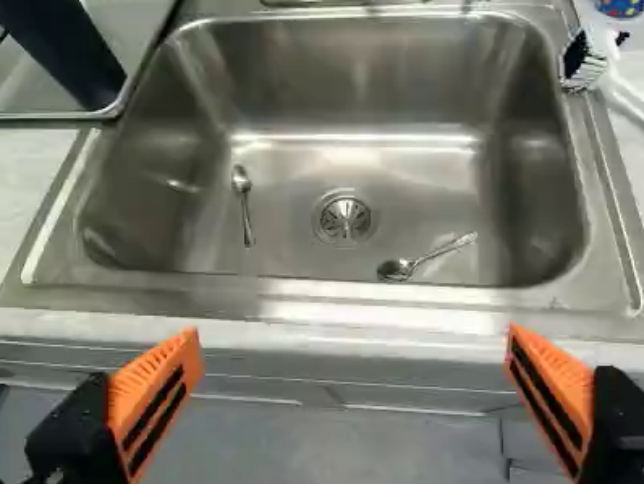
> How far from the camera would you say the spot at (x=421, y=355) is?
332 mm.
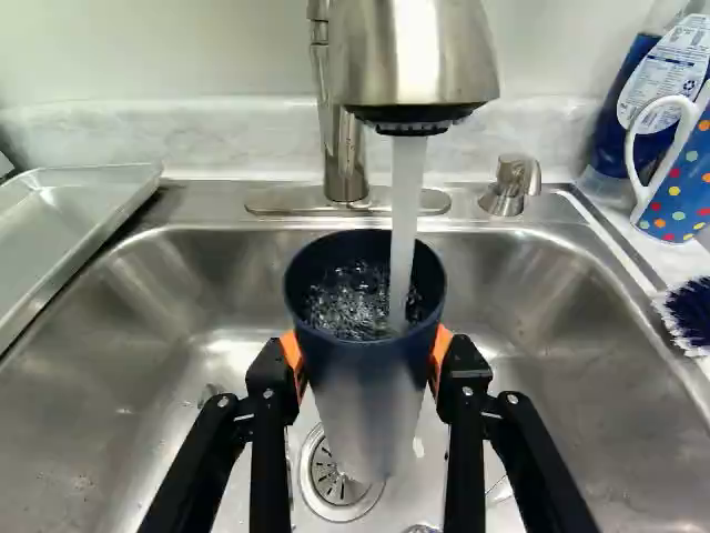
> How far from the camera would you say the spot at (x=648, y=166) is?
298 mm.
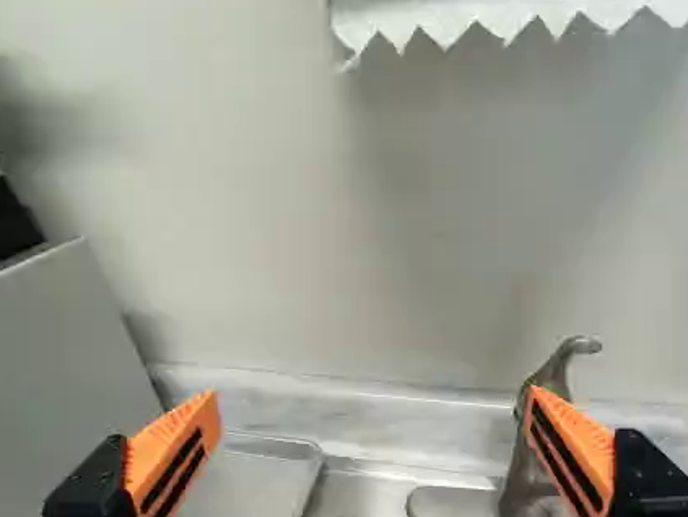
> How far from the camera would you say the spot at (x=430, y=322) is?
452 mm.
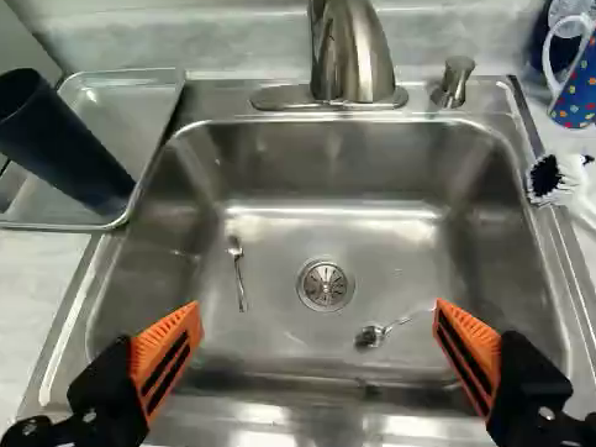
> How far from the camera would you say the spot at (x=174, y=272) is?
511 mm.
